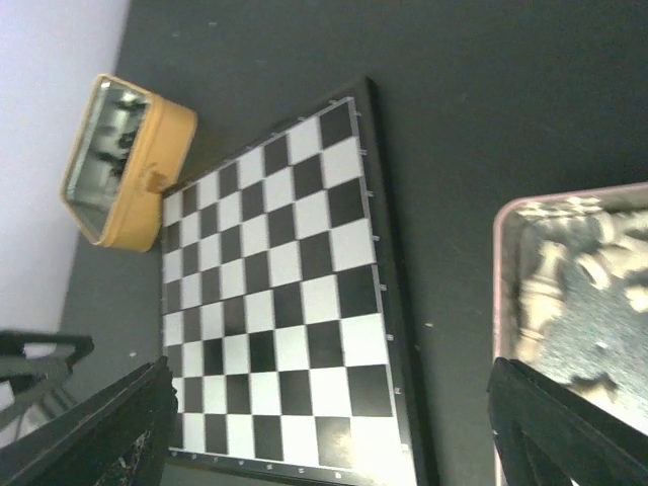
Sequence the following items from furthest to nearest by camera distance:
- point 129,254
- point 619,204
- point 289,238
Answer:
point 129,254 → point 289,238 → point 619,204

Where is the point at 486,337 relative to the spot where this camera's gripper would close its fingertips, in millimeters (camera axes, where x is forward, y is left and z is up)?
(128, -92, -20)

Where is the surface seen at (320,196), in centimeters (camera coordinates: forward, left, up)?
(29.8, 0.0, 3.6)

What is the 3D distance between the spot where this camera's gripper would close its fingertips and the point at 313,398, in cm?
19.5

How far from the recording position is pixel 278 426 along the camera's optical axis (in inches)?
11.49

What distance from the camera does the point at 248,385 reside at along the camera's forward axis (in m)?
0.318

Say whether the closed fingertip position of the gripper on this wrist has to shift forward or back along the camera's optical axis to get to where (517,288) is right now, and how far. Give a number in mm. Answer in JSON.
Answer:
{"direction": "forward", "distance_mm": 112}

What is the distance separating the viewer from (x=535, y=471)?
0.198 feet

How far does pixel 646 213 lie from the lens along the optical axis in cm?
18.4

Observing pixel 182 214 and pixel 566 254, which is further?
pixel 182 214

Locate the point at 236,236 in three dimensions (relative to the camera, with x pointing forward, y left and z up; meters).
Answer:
(0.354, 0.074, 0.007)

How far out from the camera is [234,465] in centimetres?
31.6

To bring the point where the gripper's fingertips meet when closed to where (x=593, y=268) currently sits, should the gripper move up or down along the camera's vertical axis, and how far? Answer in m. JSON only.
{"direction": "up", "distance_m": 0.021}

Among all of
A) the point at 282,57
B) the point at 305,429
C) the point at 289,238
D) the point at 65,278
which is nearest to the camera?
the point at 305,429

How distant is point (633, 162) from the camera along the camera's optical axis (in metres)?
0.195

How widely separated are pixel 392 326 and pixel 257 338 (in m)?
0.122

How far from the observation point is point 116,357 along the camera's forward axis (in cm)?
49.4

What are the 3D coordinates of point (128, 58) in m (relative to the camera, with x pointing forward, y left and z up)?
(0.613, 0.300, 0.291)

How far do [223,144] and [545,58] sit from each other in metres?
0.297

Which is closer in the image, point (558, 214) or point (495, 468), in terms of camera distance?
point (495, 468)

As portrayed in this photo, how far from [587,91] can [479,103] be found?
0.058 m

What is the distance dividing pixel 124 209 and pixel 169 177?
0.061m

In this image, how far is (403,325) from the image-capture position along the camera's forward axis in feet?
0.798

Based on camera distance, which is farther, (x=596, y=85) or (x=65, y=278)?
(x=65, y=278)

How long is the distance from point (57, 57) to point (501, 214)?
0.751 m

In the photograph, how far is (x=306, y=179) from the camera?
0.310 metres

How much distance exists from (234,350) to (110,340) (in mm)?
268
